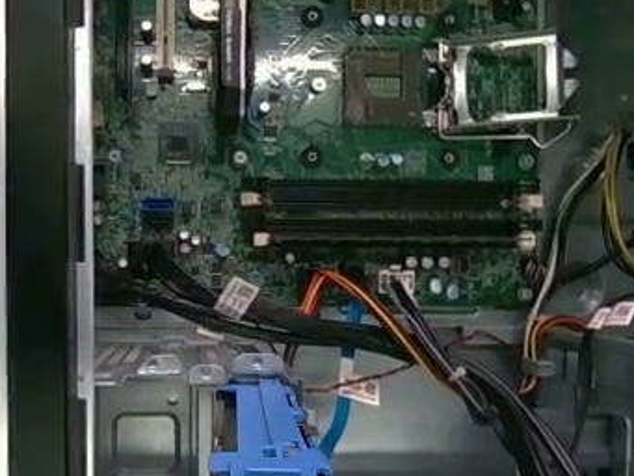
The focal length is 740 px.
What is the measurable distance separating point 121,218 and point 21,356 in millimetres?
166

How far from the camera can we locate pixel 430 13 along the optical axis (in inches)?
16.36

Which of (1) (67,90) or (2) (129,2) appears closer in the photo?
(1) (67,90)

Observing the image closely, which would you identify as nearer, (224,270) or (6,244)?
(6,244)

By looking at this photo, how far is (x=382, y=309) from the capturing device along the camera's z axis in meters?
0.355

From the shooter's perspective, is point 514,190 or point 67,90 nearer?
point 67,90

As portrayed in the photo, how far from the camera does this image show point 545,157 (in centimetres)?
43.6

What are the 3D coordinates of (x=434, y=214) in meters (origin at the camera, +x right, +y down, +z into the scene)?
(0.061, -0.012, 0.405)

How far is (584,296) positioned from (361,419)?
5.61 inches

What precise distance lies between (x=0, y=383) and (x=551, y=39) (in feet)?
1.128

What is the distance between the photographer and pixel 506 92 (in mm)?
422

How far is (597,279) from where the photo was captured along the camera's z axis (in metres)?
0.435

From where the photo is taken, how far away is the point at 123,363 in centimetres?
27.3

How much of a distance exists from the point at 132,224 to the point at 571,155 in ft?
0.810

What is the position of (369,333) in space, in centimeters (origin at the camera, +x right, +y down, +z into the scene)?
(2.4, 4.5, 35.0)

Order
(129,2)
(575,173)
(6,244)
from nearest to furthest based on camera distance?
(6,244) < (129,2) < (575,173)

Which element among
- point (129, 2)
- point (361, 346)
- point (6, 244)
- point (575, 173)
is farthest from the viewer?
point (575, 173)

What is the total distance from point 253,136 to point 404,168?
0.272 ft

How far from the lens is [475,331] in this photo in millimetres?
418

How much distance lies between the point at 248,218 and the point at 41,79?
0.169 metres

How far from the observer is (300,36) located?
405mm

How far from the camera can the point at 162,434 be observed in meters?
0.391

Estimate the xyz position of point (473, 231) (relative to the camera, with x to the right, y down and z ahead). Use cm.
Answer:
(8.2, -0.3, 40.8)
